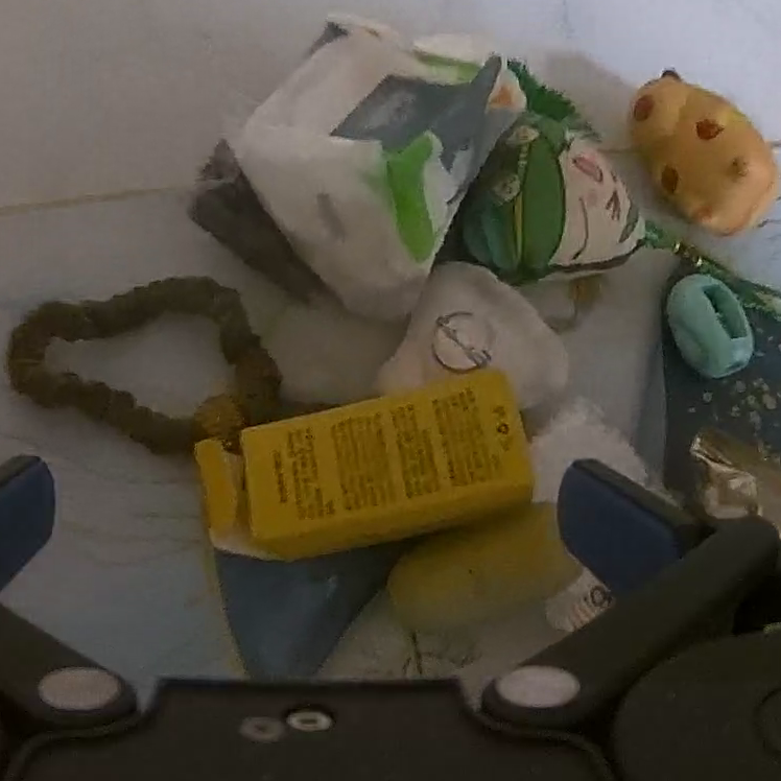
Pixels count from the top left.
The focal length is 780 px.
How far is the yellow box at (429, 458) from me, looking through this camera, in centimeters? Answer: roughly 18.2 cm
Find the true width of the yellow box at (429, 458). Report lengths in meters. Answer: roughly 0.035 m
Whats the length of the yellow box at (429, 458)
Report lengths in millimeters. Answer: roughly 81 mm
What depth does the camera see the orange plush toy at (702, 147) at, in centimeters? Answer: roughly 26.8 cm
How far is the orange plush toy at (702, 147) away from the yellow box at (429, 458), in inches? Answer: roughly 6.9 in
